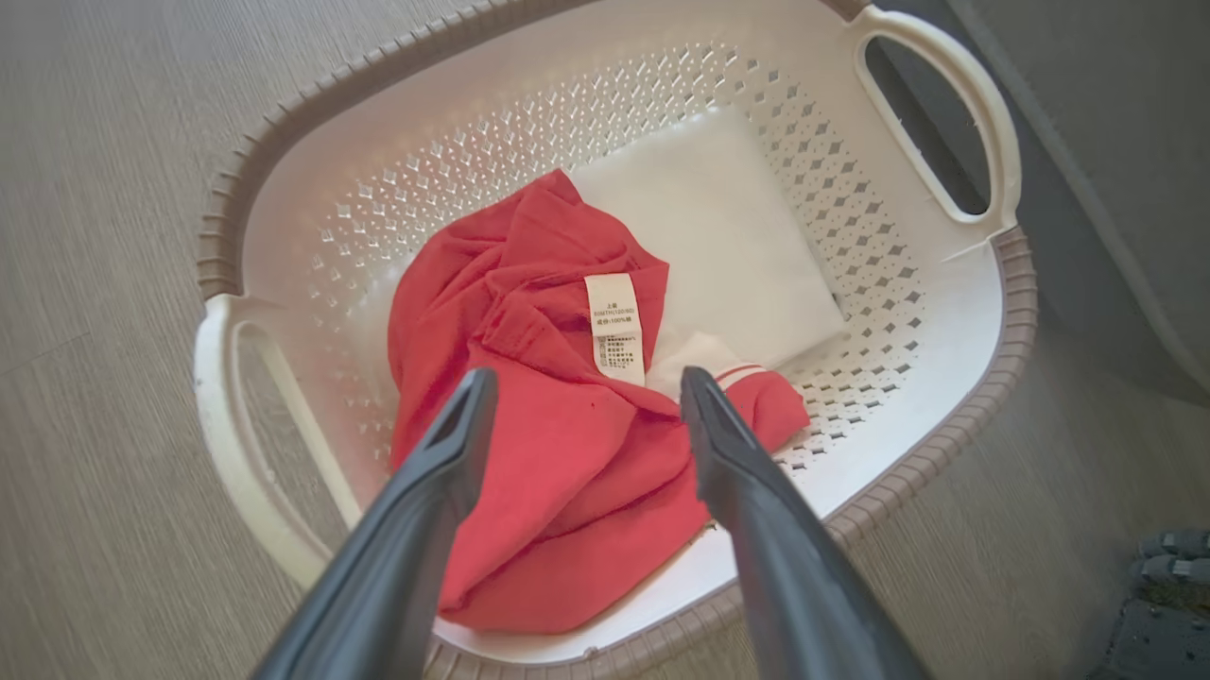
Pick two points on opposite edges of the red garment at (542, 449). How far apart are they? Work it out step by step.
True span: about 20.1 cm
Endpoints: (502, 202), (572, 628)
Apparent span = sqrt((572 - 502)^2 + (628 - 202)^2) = 432 px
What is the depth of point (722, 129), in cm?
28.5
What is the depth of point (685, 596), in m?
0.164
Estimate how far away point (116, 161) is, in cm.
30.2
